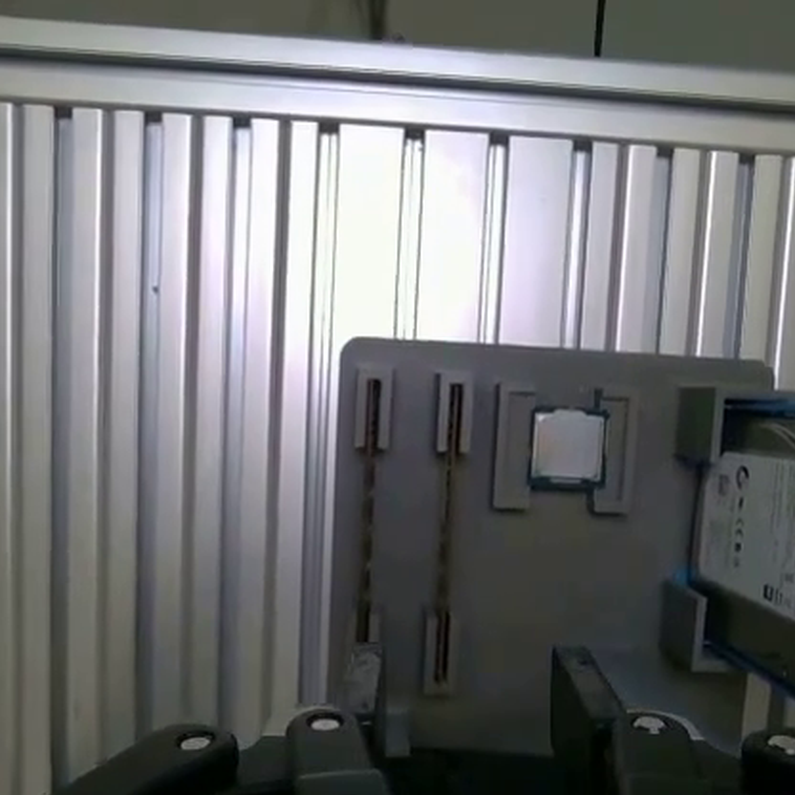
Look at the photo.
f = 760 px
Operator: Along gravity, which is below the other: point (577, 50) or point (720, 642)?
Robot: point (577, 50)
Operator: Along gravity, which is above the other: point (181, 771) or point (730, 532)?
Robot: point (181, 771)
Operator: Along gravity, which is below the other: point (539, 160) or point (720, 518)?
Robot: point (539, 160)
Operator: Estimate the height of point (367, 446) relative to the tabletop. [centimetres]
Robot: 2.2
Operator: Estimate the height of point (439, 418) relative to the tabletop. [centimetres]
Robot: 2.2
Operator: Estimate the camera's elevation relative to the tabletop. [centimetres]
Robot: 35.5
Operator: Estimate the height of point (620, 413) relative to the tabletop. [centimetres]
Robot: 1.6
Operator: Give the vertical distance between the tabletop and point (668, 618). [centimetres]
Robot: 1.7
